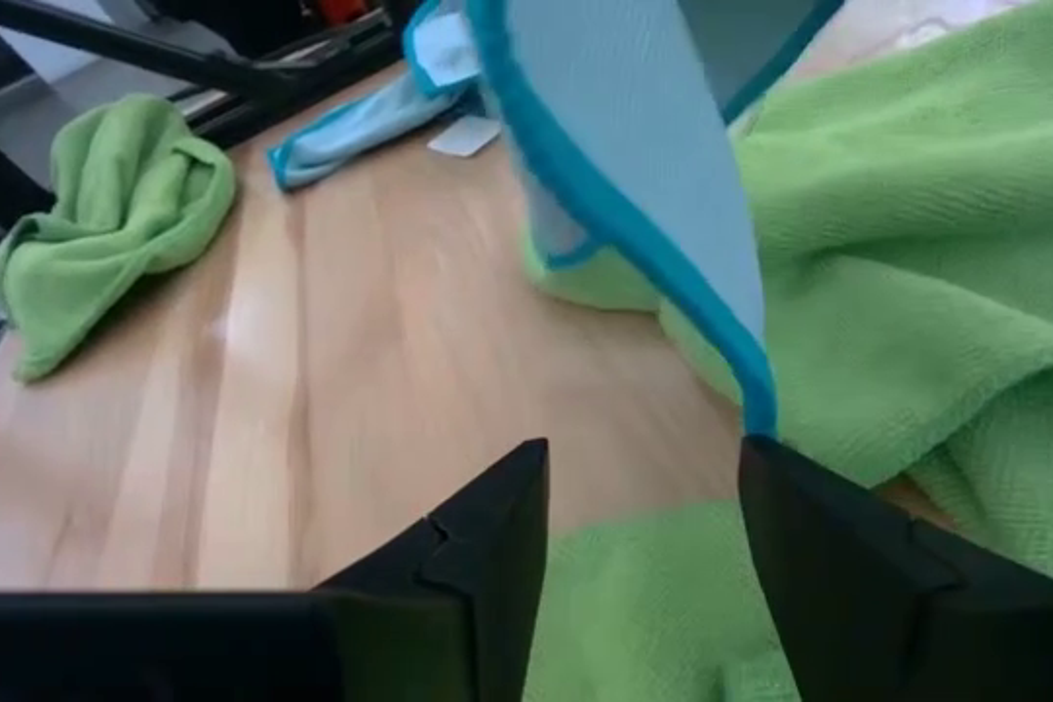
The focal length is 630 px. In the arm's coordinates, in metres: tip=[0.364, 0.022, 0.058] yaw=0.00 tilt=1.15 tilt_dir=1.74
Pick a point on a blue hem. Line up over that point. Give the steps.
Blue hem: at (599, 205)
Where the gripper would land: (714, 594)
Gap right in the picture ≈ 0.009 m (measured in the arm's xy plane; from this camera angle, the point appears left of the landing spot)
Gap up in the picture ≈ 0.009 m
Picture right, in the arm's axes = (cos(yaw), sin(yaw)) = (cos(0.00), sin(0.00)) = (1.000, 0.000)
Picture up, in the arm's axes = (-sin(yaw), cos(yaw)) = (0.000, 1.000)
Move = gap right * picture right + gap up * picture up = 0.009 * (1.000, 0.000) + 0.009 * (0.000, 1.000) = (0.009, 0.009) m
Goal = tip + move = (0.364, 0.022) + (0.009, 0.009) = (0.373, 0.031) m
Distance to move = sqrt(0.009^2 + 0.009^2) = 0.013 m
Lined up to begin with (within 0.02 m)? 0.013 < 0.02, so yes
